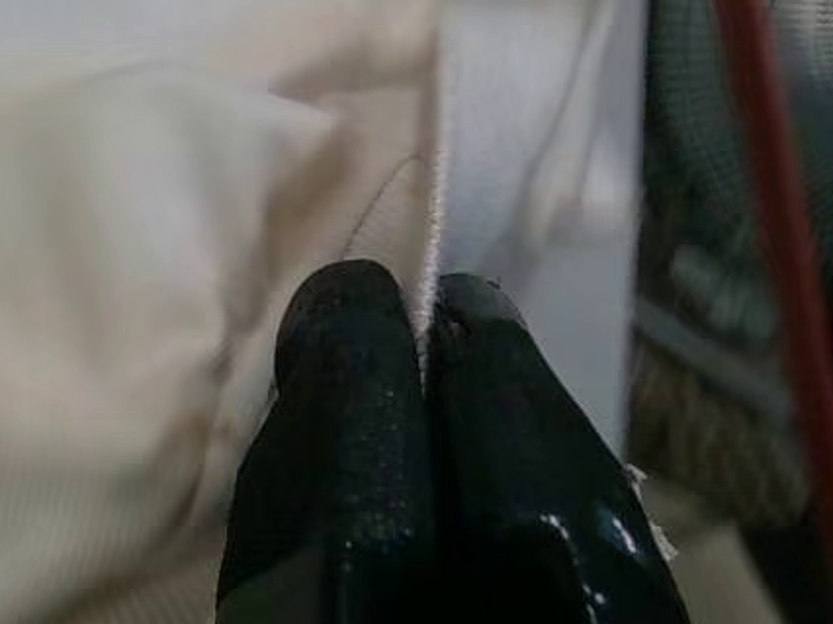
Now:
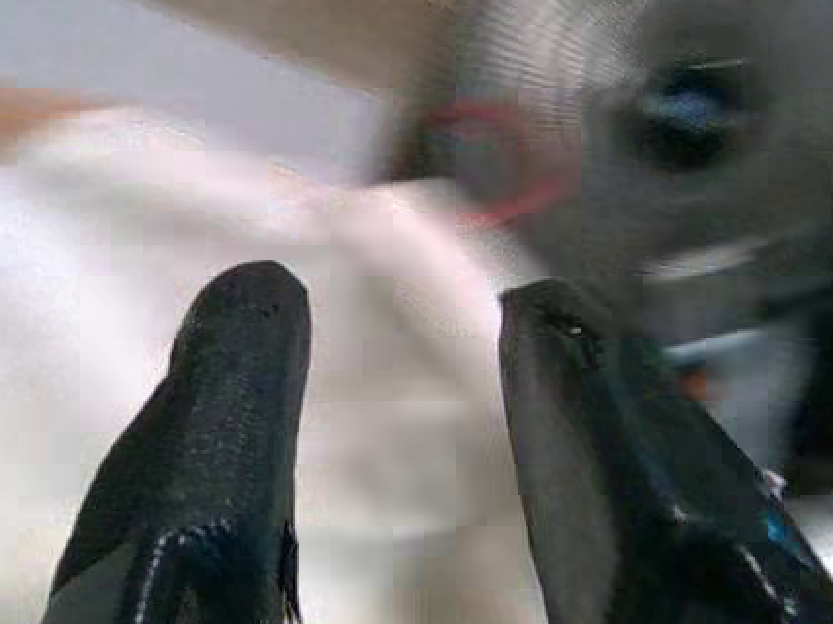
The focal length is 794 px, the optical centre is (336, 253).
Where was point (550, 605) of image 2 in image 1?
on the gripper
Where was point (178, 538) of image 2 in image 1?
on the gripper
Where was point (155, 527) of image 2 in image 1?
on the gripper
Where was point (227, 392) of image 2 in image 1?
on the gripper
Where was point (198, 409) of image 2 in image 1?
on the gripper
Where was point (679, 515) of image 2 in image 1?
on the gripper
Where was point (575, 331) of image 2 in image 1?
on the gripper
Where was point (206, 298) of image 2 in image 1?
on the gripper
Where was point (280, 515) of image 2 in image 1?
on the gripper
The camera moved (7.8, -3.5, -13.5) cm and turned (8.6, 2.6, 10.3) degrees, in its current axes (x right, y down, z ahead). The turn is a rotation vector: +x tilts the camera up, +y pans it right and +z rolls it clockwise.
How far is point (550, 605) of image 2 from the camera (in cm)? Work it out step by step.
Match in image 1: it moves with the camera, so can't triangulate
Depth by eye ≈ 8.2 cm
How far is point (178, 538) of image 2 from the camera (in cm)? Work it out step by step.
Match in image 1: it moves with the camera, so can't triangulate
Depth by eye ≈ 5.8 cm
